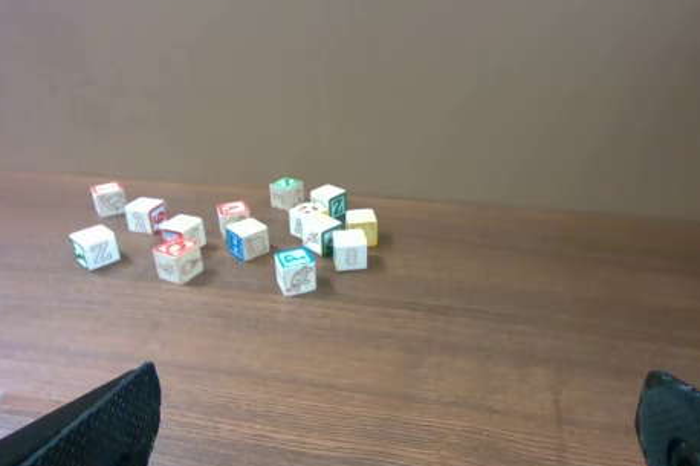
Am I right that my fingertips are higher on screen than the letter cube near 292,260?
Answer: No
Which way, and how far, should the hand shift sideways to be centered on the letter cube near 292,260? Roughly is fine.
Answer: 9 centimeters to the left
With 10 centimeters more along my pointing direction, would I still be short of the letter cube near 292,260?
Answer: Yes
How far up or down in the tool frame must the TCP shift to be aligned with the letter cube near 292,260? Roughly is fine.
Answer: 15 centimeters down
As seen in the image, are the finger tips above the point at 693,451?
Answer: Yes
